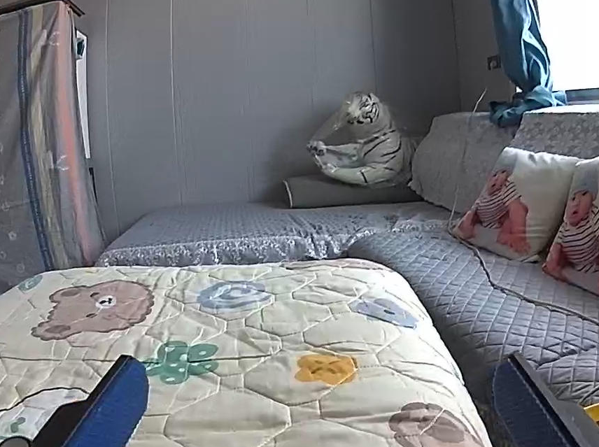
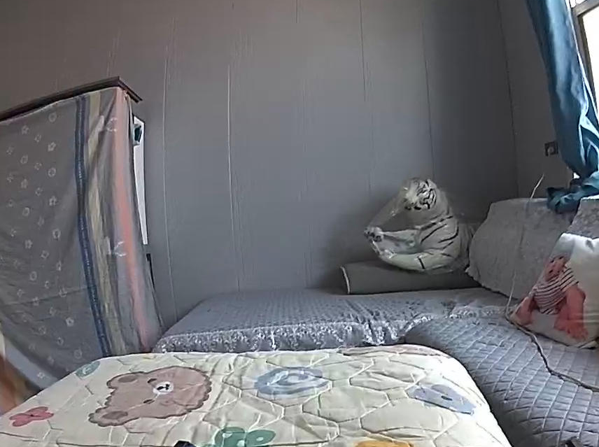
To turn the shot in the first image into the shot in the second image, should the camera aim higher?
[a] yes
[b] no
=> a
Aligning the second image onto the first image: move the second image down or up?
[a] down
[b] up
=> b
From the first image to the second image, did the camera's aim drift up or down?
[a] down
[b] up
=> b
